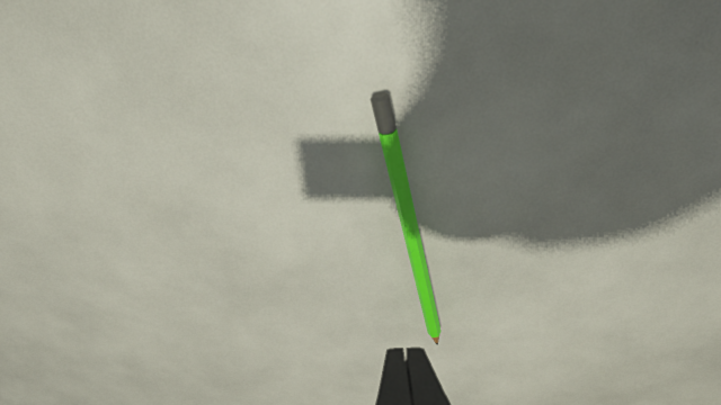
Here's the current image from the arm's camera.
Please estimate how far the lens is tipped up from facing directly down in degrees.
37
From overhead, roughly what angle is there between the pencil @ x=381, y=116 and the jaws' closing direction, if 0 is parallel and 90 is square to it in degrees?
78
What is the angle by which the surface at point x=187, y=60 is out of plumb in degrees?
90
